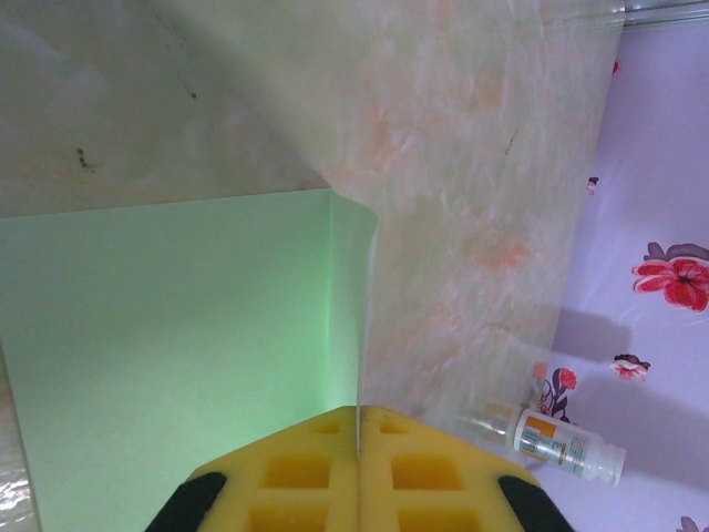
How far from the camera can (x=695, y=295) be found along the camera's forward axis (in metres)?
0.566

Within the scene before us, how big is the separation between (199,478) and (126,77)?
0.262 feet

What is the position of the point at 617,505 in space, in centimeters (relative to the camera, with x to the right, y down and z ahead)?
(36.5, 33.4, 59.8)

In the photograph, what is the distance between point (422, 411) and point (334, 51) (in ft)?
0.662

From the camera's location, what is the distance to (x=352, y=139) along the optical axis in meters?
0.156

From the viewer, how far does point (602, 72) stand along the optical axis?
0.533 meters

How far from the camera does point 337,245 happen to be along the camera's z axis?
0.515ft

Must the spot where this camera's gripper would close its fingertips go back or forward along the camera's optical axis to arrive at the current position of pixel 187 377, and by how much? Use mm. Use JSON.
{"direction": "forward", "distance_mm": 21}

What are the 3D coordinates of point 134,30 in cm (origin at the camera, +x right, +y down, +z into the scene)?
(-4.6, -4.9, 9.0)

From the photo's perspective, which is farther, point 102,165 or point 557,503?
point 557,503

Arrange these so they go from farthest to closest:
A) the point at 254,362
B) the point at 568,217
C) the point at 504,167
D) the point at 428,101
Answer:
the point at 568,217 → the point at 504,167 → the point at 428,101 → the point at 254,362

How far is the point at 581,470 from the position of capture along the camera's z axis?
0.459 m

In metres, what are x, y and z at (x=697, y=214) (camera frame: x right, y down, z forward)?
(0.455, -0.068, 0.571)

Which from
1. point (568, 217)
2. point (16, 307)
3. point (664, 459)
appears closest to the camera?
point (16, 307)

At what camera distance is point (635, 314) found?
603mm

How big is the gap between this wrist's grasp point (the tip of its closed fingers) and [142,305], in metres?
0.056

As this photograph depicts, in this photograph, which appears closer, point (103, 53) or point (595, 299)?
point (103, 53)

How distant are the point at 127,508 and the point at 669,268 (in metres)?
0.680

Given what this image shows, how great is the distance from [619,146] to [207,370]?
0.694 metres

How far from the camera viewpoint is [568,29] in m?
0.370

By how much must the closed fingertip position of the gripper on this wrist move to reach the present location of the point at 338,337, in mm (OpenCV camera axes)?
(-7, -3, 70)

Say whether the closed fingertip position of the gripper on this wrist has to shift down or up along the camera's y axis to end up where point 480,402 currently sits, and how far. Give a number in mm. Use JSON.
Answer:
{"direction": "down", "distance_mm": 83}

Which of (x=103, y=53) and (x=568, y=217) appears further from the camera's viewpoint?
(x=568, y=217)

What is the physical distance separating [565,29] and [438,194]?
9.92 inches

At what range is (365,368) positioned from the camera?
0.194 metres

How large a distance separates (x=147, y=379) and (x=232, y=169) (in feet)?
0.190

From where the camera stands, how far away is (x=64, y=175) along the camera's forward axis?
85 mm
